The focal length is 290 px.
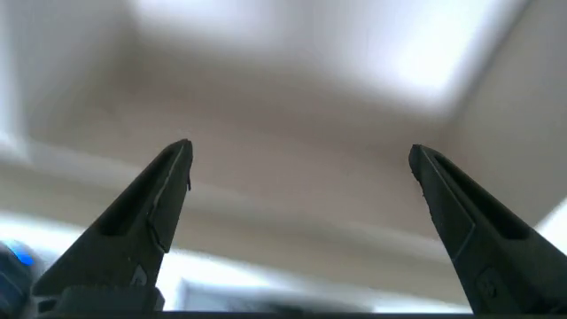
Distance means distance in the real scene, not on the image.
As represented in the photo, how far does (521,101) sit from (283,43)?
0.20 metres

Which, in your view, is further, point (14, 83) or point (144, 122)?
point (144, 122)

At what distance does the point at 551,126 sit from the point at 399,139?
131mm

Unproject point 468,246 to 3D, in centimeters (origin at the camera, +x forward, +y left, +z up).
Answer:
(8.8, -5.7, -2.7)

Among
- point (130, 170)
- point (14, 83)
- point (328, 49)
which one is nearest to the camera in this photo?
point (14, 83)

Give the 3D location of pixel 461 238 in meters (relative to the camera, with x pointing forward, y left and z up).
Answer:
(0.091, -0.057, -0.026)

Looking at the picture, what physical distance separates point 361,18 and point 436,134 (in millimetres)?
144

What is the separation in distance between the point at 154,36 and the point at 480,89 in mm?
297

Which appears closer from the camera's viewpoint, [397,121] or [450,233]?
[450,233]

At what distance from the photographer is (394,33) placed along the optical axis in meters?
0.26

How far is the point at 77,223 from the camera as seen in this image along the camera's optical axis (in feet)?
0.51

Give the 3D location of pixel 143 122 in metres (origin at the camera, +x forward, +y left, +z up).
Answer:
(0.239, 0.114, 0.029)

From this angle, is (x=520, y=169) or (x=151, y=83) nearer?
(x=520, y=169)

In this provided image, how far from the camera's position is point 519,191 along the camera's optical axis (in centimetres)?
20.1

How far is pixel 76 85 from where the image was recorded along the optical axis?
201mm

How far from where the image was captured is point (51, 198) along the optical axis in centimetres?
16.3

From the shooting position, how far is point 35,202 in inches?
6.22

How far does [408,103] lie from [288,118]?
122 millimetres

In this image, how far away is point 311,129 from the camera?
1.004 feet

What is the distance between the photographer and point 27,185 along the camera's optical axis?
0.539ft

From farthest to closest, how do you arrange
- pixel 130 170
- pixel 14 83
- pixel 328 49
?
1. pixel 328 49
2. pixel 130 170
3. pixel 14 83

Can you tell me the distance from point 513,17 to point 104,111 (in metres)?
0.34

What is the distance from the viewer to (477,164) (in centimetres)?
24.2
